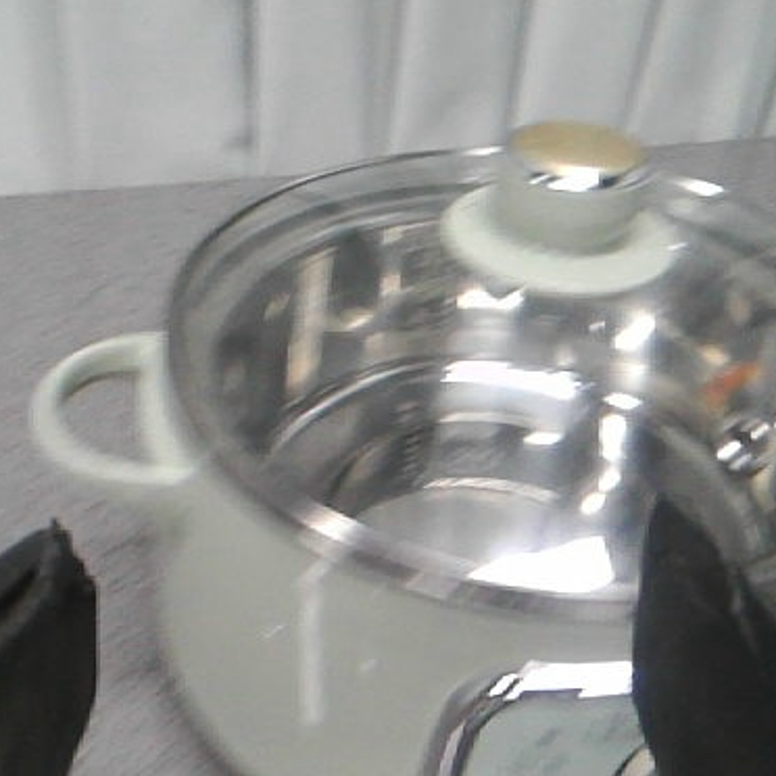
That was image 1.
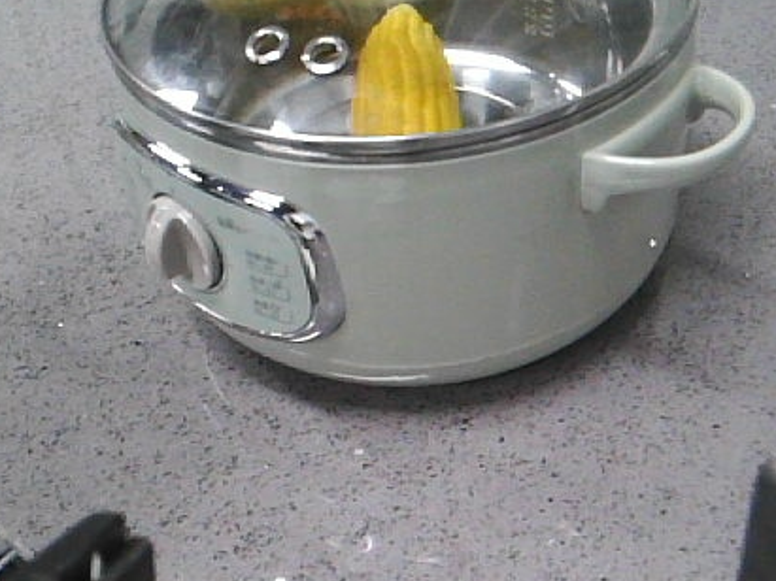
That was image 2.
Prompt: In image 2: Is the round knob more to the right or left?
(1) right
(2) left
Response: 2

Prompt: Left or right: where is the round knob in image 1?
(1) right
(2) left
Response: 1

